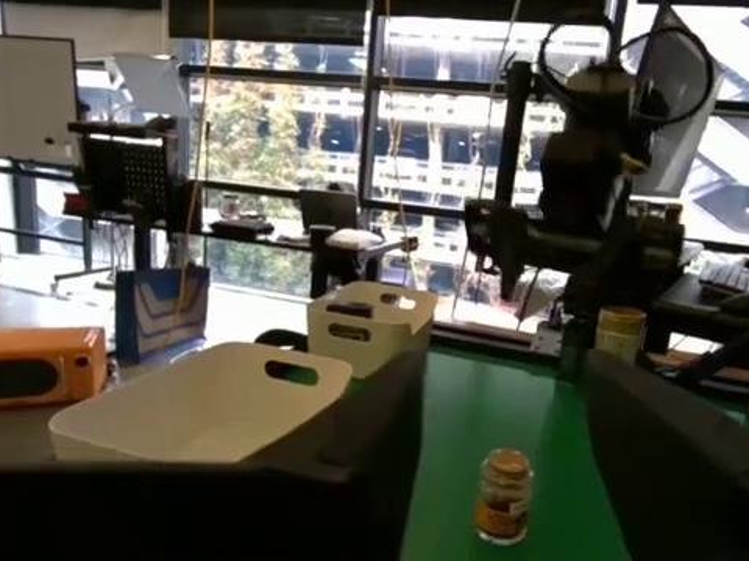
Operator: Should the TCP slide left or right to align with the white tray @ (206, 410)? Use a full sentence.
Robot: Horizontally, the white tray @ (206, 410) is offset from the gripper to the left.
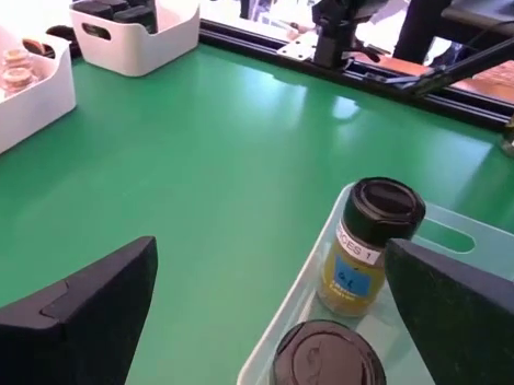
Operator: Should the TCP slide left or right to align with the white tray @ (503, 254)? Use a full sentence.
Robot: Horizontally, the white tray @ (503, 254) is offset from the gripper to the right.
